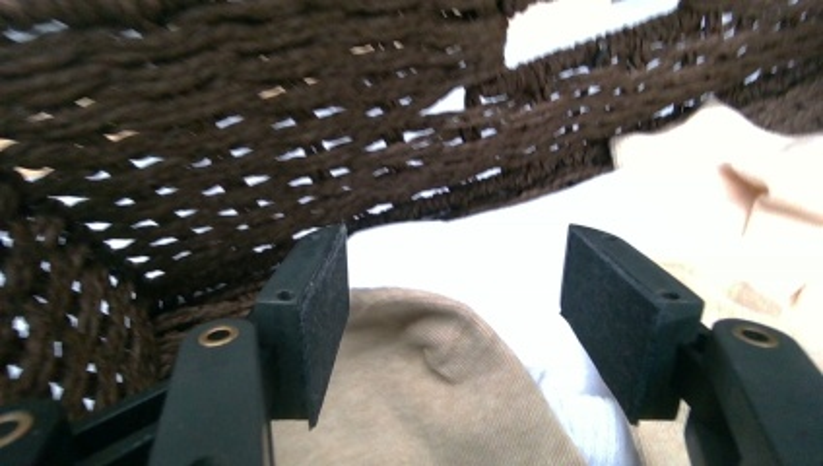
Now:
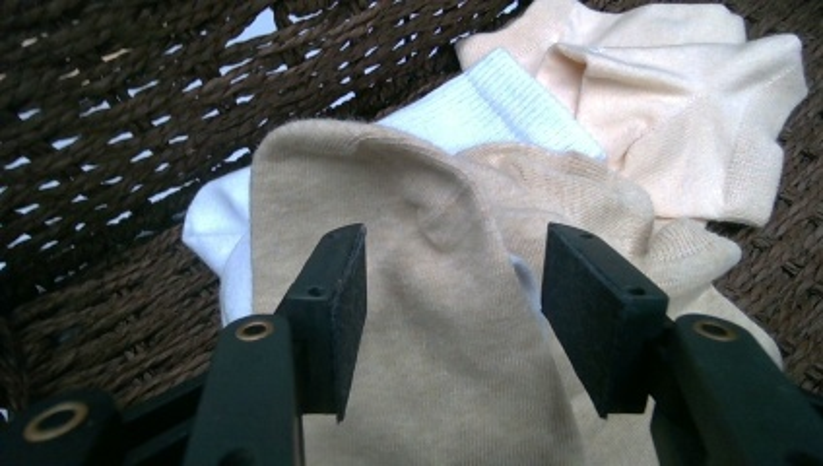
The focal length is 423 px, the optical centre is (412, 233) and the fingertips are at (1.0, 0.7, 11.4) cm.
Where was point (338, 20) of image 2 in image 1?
[521, 107]
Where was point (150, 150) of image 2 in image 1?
[318, 196]
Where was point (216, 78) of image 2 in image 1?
[399, 143]
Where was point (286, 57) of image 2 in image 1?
[464, 133]
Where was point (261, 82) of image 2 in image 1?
[436, 152]
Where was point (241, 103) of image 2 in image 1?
[410, 167]
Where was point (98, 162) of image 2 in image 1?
[274, 199]
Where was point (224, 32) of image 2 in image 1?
[422, 104]
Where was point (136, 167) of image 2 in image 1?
[301, 208]
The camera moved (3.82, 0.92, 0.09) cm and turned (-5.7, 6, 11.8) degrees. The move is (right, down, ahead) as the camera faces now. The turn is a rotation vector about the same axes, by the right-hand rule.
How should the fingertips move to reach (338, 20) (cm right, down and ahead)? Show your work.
Same point in image 1: (521, 107)
Lens distortion: small
With the camera's turn undone = (521, 107) rotated by (5.7, -6, -11.8) degrees = (446, 47)
Shift in x = 446 − 338 = 108 px
Pixels from centre = 446 − 412 = 34 px
Depth = (focal length × move right − pixels from centre × move ahead) ÷ shift = (423 × 3.82 − 34 × 0.09) ÷ 108 = (1615.86 − 3.06) ÷ 108 = 1612.8 ÷ 108 = 14.9 cm
Right of the camera = (x − centre x) × depth ÷ focal length = (338 − 412) × 14.9 ÷ 423 = -2.6 cm
Down from the camera = (y − centre y) × depth ÷ focal length = (20 − 233) × 14.9 ÷ 423 = -7.5 cm
From the fingertips = (right, down, depth) − fingertips = (-2.6, -7.5, 14.9) − (1.0, 0.7, 11.4) = (-3.6, -8.2, 3.5) cm
Is that point where the fingertips would close? no
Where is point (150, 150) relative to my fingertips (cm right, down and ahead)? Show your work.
Same point in image 1: (318, 196)
Lens distortion: small
With the camera's turn undone = (318, 196) rotated by (5.7, -6, -11.8) degrees = (259, 177)
Shift in x = 259 − 150 = 109 px
Pixels from centre = 259 − 412 = -153 px
Depth = (focal length × move right − pixels from centre × move ahead) ÷ shift = (423 × 3.82 − (-153) × 0.09) ÷ 109 = (1615.86 − (-13.77)) ÷ 109 = 1629.63 ÷ 109 = 15.0 cm
Right of the camera = (x − centre x) × depth ÷ focal length = (150 − 412) × 15.0 ÷ 423 = -9.3 cm
Down from the camera = (y − centre y) × depth ÷ focal length = (150 − 233) × 15.0 ÷ 423 = -2.9 cm
From the fingertips = (right, down, depth) − fingertips = (-9.3, -2.9, 15.0) − (1.0, 0.7, 11.4) = (-10.3, -3.6, 3.6) cm
Is that point where the fingertips would close? no
